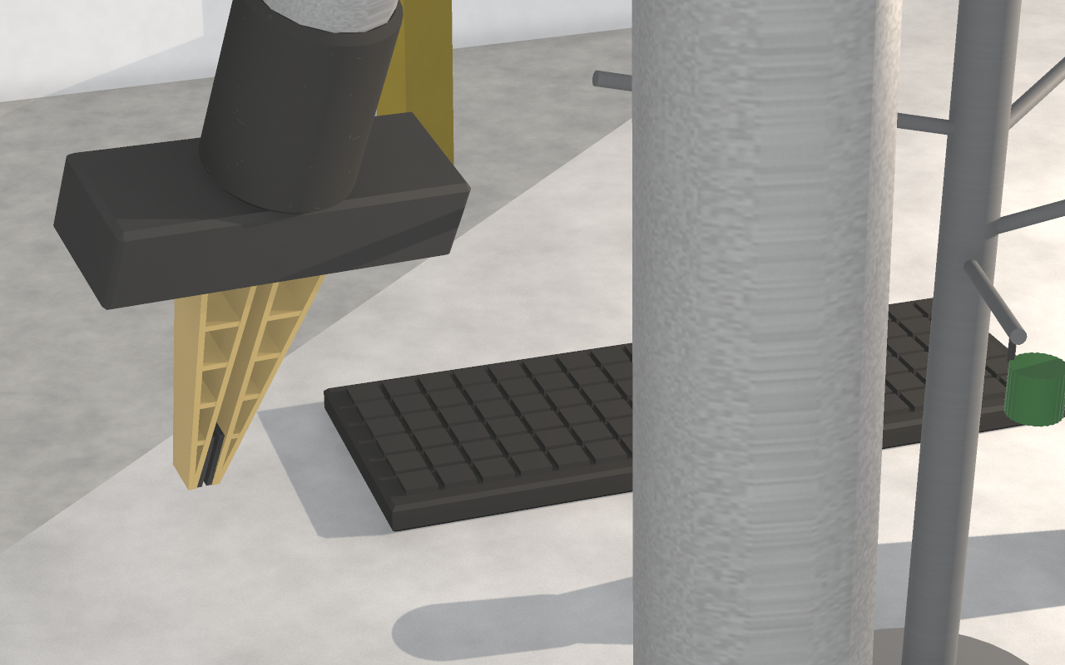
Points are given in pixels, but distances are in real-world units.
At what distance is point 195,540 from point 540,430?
180mm

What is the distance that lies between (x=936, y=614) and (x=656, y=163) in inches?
20.63

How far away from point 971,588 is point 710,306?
0.651 meters

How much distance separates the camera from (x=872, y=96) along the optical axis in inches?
16.36

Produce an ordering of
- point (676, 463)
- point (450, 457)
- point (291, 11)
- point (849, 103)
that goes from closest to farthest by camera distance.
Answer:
point (849, 103)
point (676, 463)
point (291, 11)
point (450, 457)

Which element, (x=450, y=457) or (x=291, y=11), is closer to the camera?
(x=291, y=11)

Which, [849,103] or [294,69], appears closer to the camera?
[849,103]

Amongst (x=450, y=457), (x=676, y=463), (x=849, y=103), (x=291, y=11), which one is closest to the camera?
(x=849, y=103)

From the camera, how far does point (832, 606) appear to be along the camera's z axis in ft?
1.490

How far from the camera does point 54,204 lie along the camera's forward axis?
3085 millimetres

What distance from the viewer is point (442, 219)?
84.9 centimetres

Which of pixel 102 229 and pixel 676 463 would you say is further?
pixel 102 229

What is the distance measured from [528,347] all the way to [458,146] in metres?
2.035

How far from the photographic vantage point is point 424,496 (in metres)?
1.090

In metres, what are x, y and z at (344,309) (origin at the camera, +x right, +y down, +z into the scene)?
(-0.226, -0.028, 2.796)

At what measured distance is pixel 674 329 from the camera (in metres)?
0.435

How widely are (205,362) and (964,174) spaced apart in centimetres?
28.6

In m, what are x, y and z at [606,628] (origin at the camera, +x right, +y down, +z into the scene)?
(0.032, 0.130, 1.015)

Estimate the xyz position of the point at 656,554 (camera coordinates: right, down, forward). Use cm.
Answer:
(2.4, 4.4, 45.7)

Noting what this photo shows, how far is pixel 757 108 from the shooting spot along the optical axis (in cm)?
40.9

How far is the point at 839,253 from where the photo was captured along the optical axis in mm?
424

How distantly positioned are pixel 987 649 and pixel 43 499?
157.0cm

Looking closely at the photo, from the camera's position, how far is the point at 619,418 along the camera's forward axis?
3.799ft
